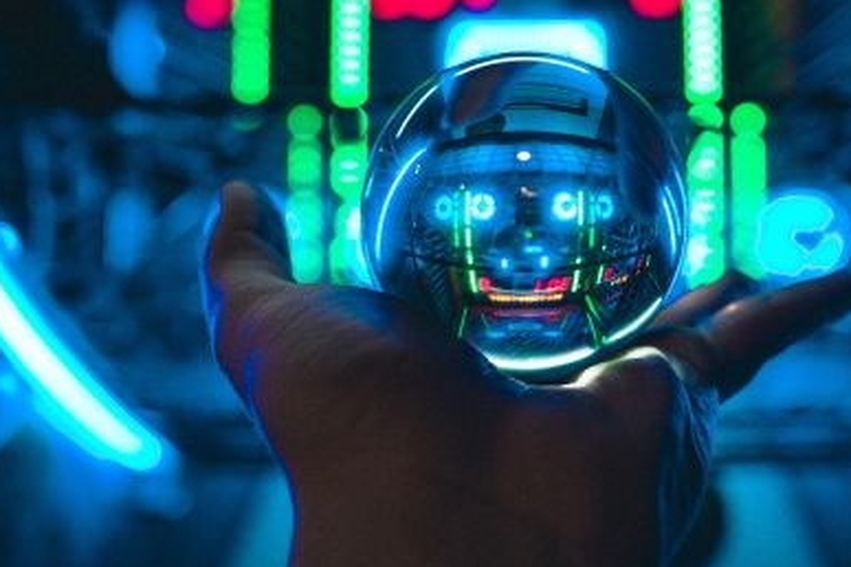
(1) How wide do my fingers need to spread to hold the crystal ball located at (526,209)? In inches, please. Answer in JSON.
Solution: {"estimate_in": 3.1}
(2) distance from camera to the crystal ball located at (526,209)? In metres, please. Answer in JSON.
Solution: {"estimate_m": 0.256}
